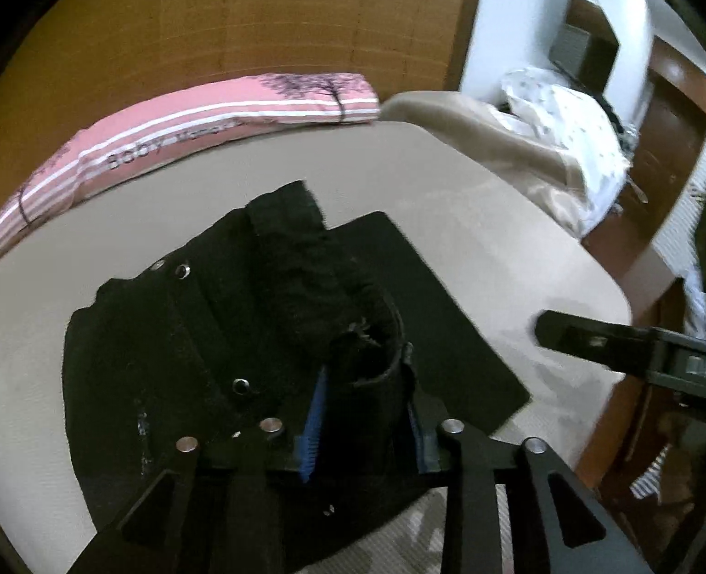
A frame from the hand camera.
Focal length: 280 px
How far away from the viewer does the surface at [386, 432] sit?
About 8.7 cm

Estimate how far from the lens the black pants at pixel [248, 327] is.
About 13.3 cm

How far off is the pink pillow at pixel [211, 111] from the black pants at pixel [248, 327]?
About 37.1 cm

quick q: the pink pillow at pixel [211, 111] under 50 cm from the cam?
Yep

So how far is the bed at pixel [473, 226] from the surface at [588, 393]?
About 22.3 cm

